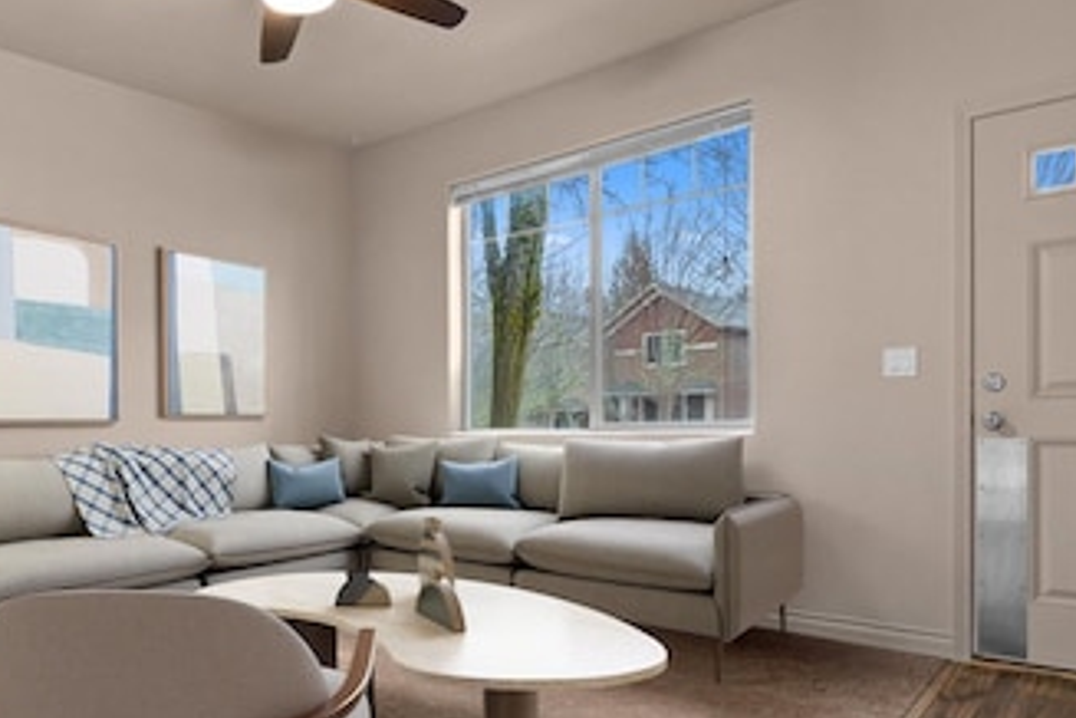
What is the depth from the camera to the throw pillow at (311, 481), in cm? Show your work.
Edge pixels: (268, 484), (345, 484)
True size parallel to the image plane ≈ 41.8 cm
Size in the image = 345 - 268 = 77 px
Focal length ≈ 810 px
Distance from the camera = focal length · true size / size in the image = 810 · 41.8 / 77 = 439.7 cm
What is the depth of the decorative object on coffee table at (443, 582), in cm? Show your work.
Edge pixels: (427, 517), (452, 633)
True size parallel to the image plane ≈ 32.3 cm
Size in the image = √((452 - 427)² + (633 - 517)²) = 119 px
Distance from the camera = focal length · true size / size in the image = 810 · 32.3 / 119 = 219.9 cm
